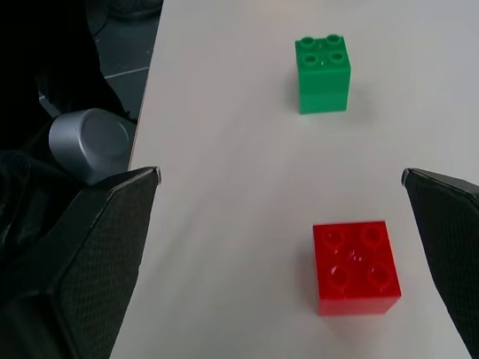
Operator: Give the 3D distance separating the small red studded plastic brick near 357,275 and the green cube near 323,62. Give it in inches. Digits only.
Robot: 4.6
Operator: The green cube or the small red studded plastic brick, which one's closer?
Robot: small red studded plastic brick
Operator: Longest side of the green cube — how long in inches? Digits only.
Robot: 1.7
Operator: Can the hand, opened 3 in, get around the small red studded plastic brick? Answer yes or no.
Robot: Yes.
